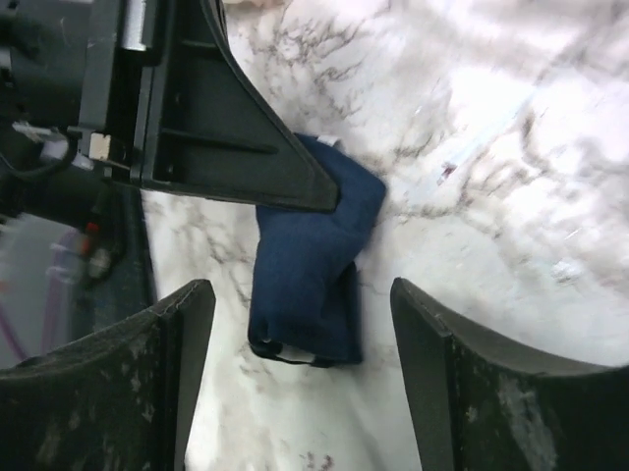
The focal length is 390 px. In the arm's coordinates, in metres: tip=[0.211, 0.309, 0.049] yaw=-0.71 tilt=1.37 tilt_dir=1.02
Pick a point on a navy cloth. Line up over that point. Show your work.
Navy cloth: at (305, 294)
Where the gripper would land: (317, 294)
Gap right in the picture ~ -0.004 m
Gap up in the picture ~ 0.000 m
Picture right, in the arm's axes = (cos(yaw), sin(yaw)) = (cos(-0.71), sin(-0.71)) = (0.758, -0.652)
Picture up, in the arm's axes = (-sin(yaw), cos(yaw)) = (0.652, 0.758)
Move = gap right * picture right + gap up * picture up = -0.004 * (0.758, -0.652) + 0.000 * (0.652, 0.758) = (-0.003, 0.003) m
Target = tip + move = (0.211, 0.309) + (-0.003, 0.003) = (0.208, 0.312) m
Length of the move = sqrt((-0.003)**2 + 0.003**2) = 0.004 m
Lined up to begin with (within 0.02 m)? 0.004 < 0.02, so yes
